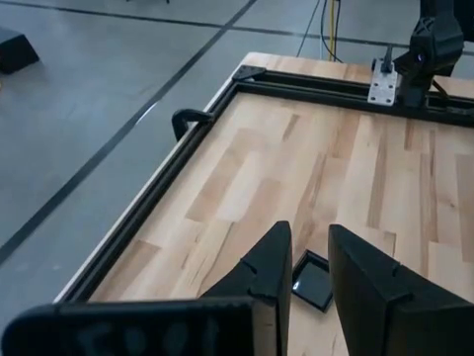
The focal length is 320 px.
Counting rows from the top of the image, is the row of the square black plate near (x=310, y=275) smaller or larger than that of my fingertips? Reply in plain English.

The row number is larger for the square black plate near (x=310, y=275).

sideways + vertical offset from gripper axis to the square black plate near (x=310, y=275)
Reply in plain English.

To line the gripper up with the square black plate near (x=310, y=275) in its own frame, it should move 0.02 m right and 0.20 m down.

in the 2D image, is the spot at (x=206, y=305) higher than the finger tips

No.

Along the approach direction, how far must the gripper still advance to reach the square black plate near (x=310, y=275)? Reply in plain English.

The approach depth from the fingertips to the square black plate near (x=310, y=275) is about 0.25 m.

